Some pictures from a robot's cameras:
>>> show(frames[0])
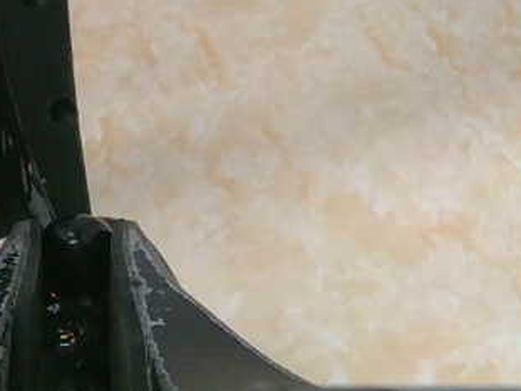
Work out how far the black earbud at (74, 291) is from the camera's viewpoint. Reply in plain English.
In this image, the depth of the black earbud at (74, 291) is roughly 5.2 inches.
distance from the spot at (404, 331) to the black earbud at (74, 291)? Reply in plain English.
The spot at (404, 331) and the black earbud at (74, 291) are 17.4 inches apart.
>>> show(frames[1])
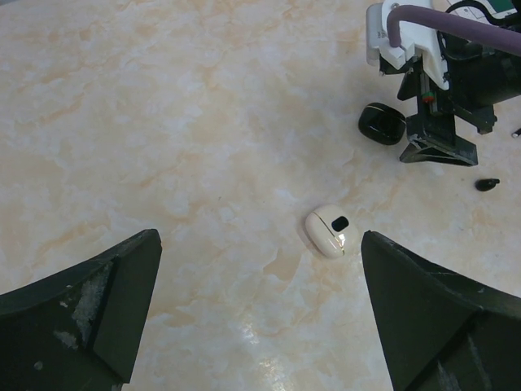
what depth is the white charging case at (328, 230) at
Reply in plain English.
The depth of the white charging case at (328, 230) is 13.8 inches.
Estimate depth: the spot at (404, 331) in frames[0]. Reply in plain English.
The spot at (404, 331) in frames[0] appears at a camera distance of 21.6 inches.
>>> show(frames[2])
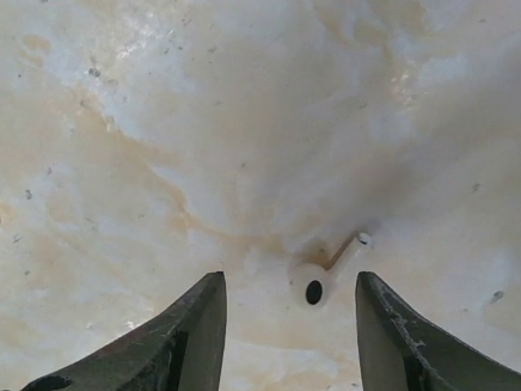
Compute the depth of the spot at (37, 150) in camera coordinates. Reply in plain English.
The camera is separated from the spot at (37, 150) by 6.3 inches.
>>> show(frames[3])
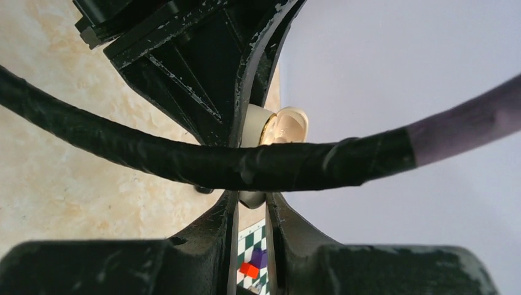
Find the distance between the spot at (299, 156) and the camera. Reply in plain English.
The distance from the camera to the spot at (299, 156) comes out to 2.6 inches.
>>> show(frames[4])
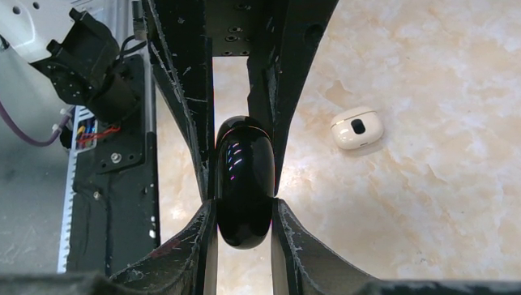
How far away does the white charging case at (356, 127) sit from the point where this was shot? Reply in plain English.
The z-distance from the camera to the white charging case at (356, 127) is 14.9 inches.
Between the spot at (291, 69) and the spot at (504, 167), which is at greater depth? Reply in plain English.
Between the spot at (291, 69) and the spot at (504, 167), the one lying at greater depth is the spot at (504, 167).
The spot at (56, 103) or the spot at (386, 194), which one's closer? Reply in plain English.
The nearer to the camera, of the spot at (386, 194) and the spot at (56, 103), is the spot at (386, 194).
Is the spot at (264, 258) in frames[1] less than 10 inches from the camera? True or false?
False
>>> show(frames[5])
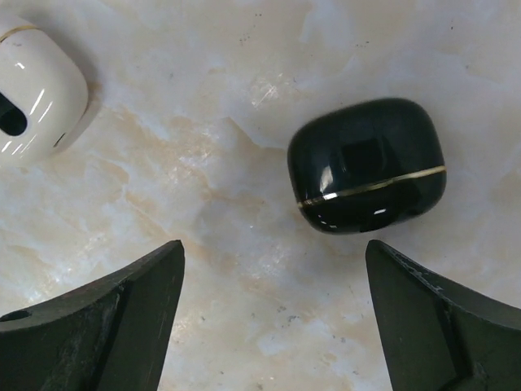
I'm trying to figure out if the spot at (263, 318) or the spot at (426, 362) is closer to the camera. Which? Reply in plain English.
Measured from the camera, the closer of the spot at (263, 318) and the spot at (426, 362) is the spot at (426, 362).
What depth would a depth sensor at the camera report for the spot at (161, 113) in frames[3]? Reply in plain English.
The spot at (161, 113) in frames[3] is at a depth of 16.3 inches.
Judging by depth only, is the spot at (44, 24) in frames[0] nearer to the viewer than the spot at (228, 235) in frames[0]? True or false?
True
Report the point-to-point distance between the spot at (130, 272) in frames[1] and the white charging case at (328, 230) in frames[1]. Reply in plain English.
A string stretched from the spot at (130, 272) in frames[1] to the white charging case at (328, 230) in frames[1] would measure 10.1 inches.
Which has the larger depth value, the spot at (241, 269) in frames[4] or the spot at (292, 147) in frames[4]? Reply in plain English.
Of the spot at (241, 269) in frames[4] and the spot at (292, 147) in frames[4], the one farther from the camera is the spot at (292, 147) in frames[4].
